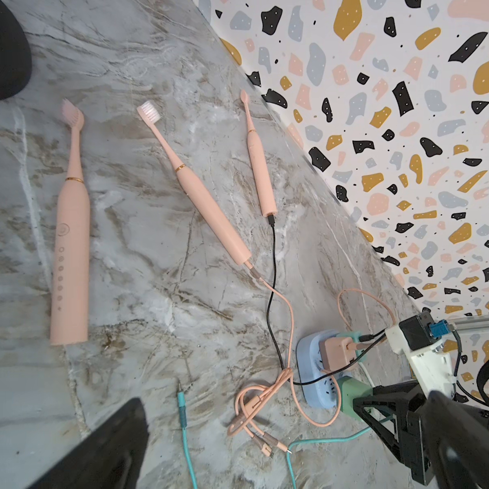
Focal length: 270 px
Query: Would the gripper have to move left or right to meet the unplugged toothbrush at (72, 231)? Tell me briefly.
Result: For the unplugged toothbrush at (72, 231), it's left.
Query: Would the gripper have to move left or right to meet the pink electric toothbrush at (202, 199)? Tell me briefly.
Result: For the pink electric toothbrush at (202, 199), it's left.
Query: Along the approach axis, how far is the unplugged toothbrush at (72, 231) ahead of the jaws? Tell me briefly.
Result: Looks like 154 millimeters.
Query: What's the depth of the pink electric toothbrush at (202, 199) in this frame? Tell me briefly.
Result: That's 344 millimeters.
